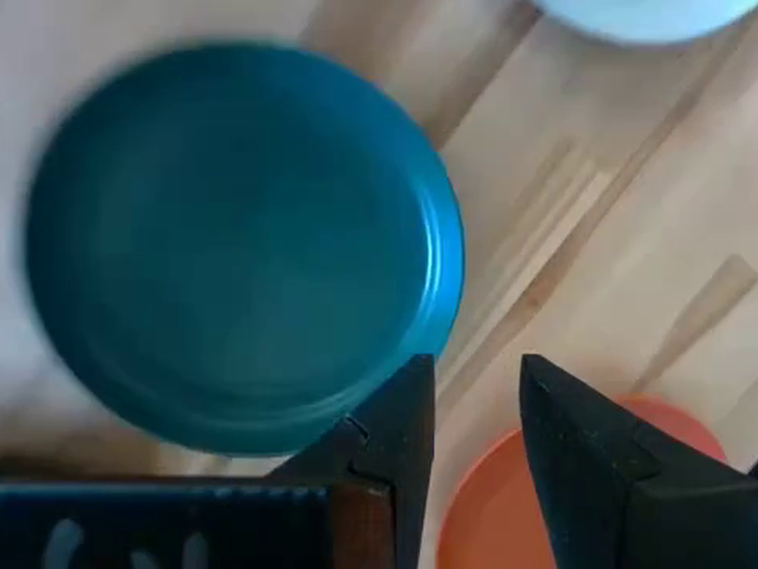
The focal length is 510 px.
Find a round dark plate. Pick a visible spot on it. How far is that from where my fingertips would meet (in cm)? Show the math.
Where the fingertips would meet: at (485, 378), depth ≈ 11.0 cm
Round dark plate: at (247, 226), depth ≈ 25.7 cm
Ahead = object depth − fingertip depth = 25.7 − 11.0 = 14.7 cm
Right of the fingertips ≈ -10.6 cm
Down from the fingertips ≈ -5.0 cm
Total distance = √(ahead² + right² + down²) = √(14.7² + (-10.6)² + (-5.0)²) = 18.8 cm
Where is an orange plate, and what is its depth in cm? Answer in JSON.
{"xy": [491, 530], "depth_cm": 33.2}
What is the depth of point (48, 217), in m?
0.23
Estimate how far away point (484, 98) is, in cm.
26.3
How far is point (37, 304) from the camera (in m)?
0.23
